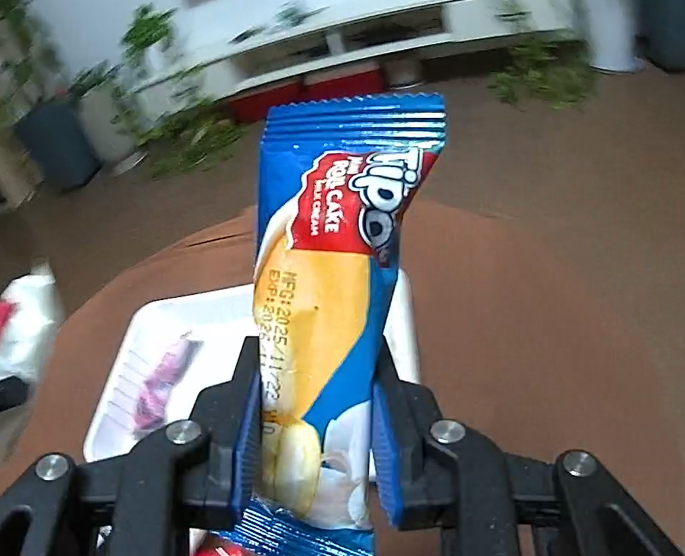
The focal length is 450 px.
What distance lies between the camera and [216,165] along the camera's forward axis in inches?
72.83

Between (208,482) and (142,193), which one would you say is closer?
(208,482)

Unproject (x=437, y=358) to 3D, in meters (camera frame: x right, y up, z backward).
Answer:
(0.073, -0.062, -0.333)

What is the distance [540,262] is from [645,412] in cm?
16.9

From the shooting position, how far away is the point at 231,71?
5.991ft

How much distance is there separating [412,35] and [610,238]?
4.158ft

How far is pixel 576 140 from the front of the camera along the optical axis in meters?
1.290

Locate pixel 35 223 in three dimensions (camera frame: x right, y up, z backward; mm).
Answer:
(-1763, 280, -2086)

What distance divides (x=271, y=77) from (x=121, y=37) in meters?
0.885

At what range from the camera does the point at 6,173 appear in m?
2.257

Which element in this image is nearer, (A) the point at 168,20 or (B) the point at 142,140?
(A) the point at 168,20

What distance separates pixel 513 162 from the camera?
4.251 ft

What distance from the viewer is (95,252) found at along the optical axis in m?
1.620

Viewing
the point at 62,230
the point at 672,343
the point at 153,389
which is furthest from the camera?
the point at 62,230

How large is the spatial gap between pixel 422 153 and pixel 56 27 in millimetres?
2645

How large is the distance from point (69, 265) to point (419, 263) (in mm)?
1702

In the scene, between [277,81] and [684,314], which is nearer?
[684,314]

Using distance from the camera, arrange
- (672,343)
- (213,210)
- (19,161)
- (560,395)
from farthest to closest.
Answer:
(19,161)
(213,210)
(672,343)
(560,395)

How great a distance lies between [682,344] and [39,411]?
109.6 cm

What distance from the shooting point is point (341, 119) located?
9.6 centimetres

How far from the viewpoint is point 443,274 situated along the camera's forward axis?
39.6cm

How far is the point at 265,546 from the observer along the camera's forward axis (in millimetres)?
94

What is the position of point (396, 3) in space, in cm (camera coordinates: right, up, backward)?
(24.0, 112.6, -156.6)
